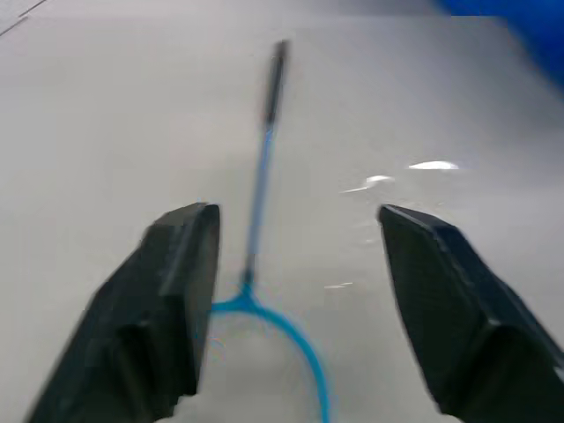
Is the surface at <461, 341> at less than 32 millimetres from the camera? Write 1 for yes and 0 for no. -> 0
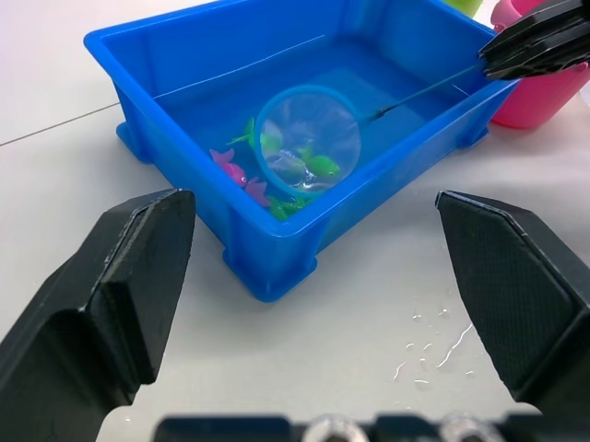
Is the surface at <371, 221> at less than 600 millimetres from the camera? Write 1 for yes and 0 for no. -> 1
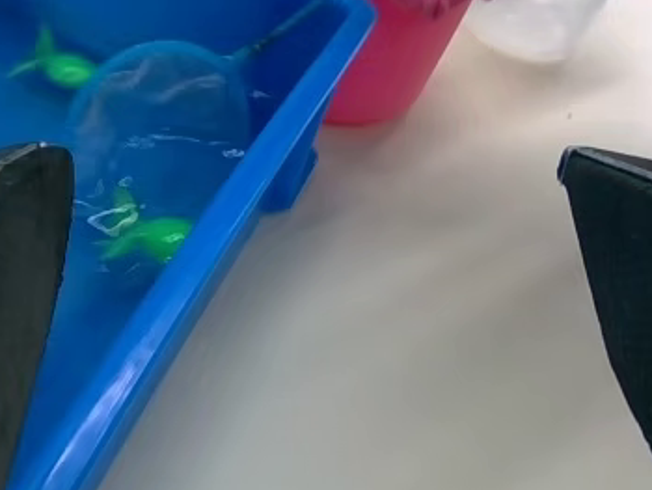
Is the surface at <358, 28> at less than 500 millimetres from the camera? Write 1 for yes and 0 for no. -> 1
